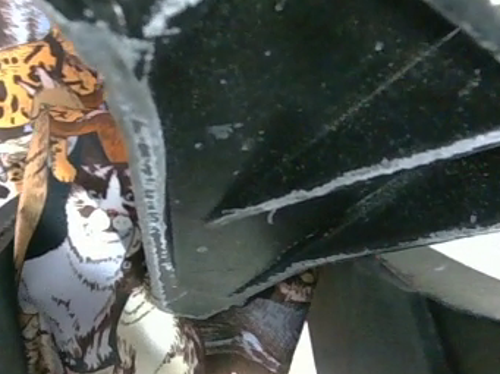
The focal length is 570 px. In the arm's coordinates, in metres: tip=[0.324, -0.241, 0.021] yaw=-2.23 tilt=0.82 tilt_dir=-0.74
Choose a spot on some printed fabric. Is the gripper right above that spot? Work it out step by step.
Printed fabric: at (116, 364)
Going straight down, the gripper lands at: (178, 186)
Gap right in the picture ≈ -0.015 m
Gap up in the picture ≈ -0.024 m
Picture right, in the arm's axes = (cos(yaw), sin(yaw)) = (cos(-2.23), sin(-2.23)) = (-0.612, -0.790)
Picture up, in the arm's axes = (-sin(yaw), cos(yaw)) = (0.790, -0.612)
Move = gap right * picture right + gap up * picture up = -0.015 * (-0.612, -0.790) + (-0.024) * (0.790, -0.612) = (-0.010, 0.027) m
Target = tip + move = (0.324, -0.241) + (-0.010, 0.027) = (0.314, -0.214) m
Distance to move = sqrt((-0.010)^2 + 0.027^2) = 0.029 m
Lined up (within 0.02 m)? 0.029 >= 0.02, so no
